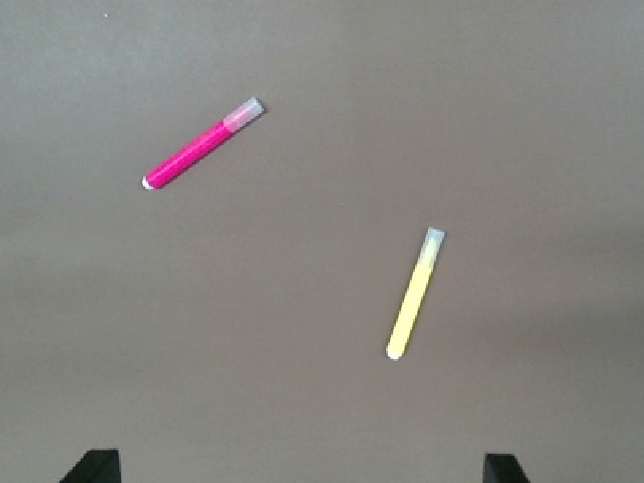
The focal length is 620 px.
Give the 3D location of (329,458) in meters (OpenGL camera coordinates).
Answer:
(0.009, -0.222, -0.627)

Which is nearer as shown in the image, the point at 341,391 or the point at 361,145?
the point at 361,145

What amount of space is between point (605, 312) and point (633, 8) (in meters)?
0.269

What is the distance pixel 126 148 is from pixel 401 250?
27.3cm

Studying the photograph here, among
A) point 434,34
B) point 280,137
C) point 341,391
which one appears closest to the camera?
point 434,34

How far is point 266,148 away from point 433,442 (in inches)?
13.08

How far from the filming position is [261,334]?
1.988 feet

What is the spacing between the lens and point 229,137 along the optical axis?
56.8cm

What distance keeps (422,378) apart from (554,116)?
0.274m

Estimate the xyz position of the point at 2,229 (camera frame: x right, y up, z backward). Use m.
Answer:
(-0.312, 0.012, -0.613)

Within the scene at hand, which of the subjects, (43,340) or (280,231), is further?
(43,340)

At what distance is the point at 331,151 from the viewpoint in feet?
1.839

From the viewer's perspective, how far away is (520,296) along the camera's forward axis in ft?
1.867

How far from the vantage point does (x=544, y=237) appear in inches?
21.84

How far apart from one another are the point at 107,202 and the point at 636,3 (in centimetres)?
50.5

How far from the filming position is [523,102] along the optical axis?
0.532 metres

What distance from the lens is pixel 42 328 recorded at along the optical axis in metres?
0.631

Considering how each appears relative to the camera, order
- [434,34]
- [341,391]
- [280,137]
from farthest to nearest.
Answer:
[341,391] → [280,137] → [434,34]

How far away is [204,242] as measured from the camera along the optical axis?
1.944ft

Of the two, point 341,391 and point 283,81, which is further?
point 341,391

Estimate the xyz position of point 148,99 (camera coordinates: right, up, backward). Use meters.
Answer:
(-0.158, 0.130, -0.569)

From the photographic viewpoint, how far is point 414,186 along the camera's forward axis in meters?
0.559

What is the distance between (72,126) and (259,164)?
0.590ft
